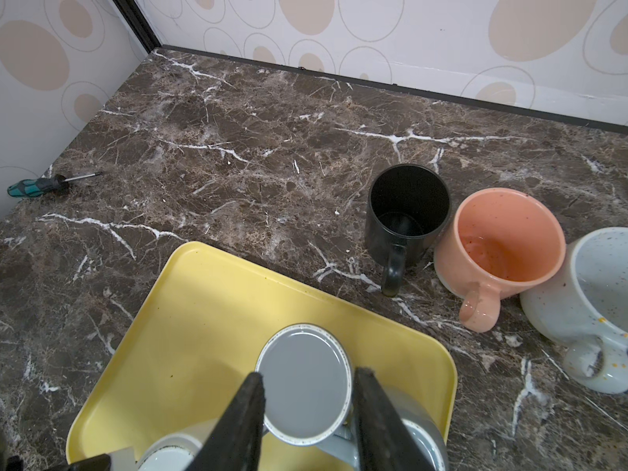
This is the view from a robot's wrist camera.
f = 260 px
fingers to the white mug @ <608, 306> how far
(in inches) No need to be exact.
14 in

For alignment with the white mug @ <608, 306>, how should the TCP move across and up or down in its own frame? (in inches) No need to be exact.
Right by 12 in / down by 4 in

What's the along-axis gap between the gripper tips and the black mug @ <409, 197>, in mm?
241 mm

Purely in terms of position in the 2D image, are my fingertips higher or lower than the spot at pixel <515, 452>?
Higher

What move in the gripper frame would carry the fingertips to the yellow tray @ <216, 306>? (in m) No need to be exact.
Left by 0.12 m / down by 0.15 m / forward by 0.21 m

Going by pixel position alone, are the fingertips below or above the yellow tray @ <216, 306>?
Below

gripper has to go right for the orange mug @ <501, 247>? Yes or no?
Yes

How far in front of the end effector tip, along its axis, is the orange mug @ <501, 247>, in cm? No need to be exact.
20 cm

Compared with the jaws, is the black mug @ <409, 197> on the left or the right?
Right

